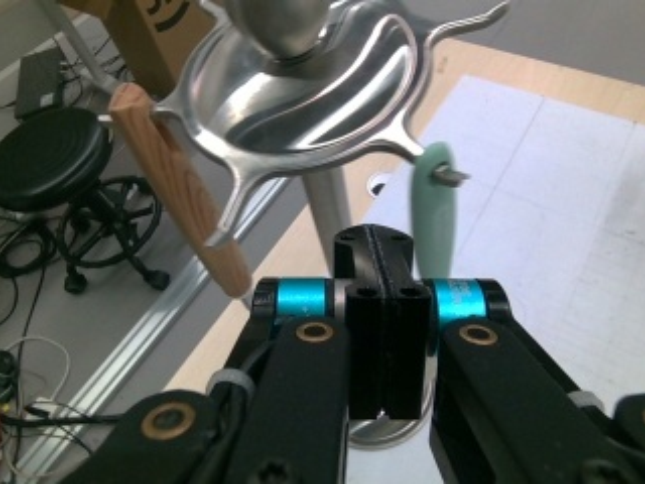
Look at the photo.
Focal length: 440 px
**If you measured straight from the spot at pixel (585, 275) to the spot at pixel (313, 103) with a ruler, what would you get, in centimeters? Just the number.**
48.2

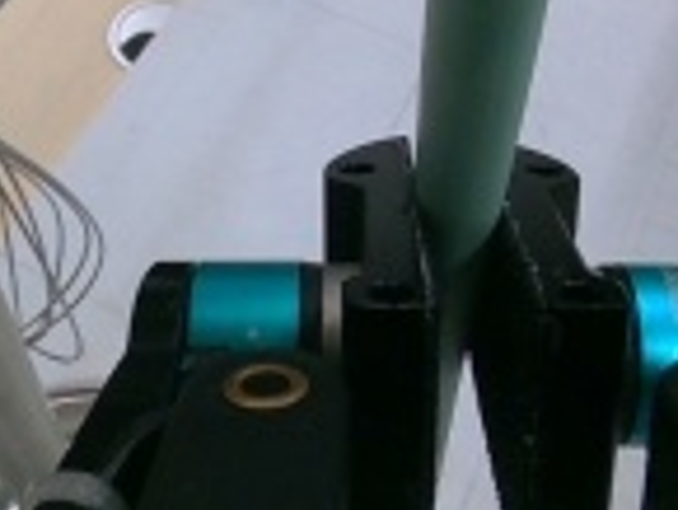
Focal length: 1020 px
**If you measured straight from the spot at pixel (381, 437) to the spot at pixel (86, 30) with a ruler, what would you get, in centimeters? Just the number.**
48.5

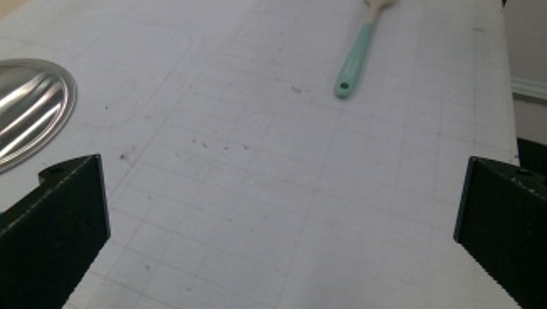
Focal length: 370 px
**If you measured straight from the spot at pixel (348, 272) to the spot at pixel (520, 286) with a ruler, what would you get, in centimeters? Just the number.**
13.2

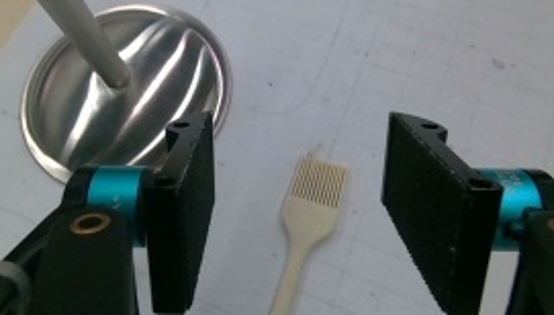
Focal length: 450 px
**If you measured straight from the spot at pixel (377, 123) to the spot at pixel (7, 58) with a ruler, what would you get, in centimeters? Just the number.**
27.1

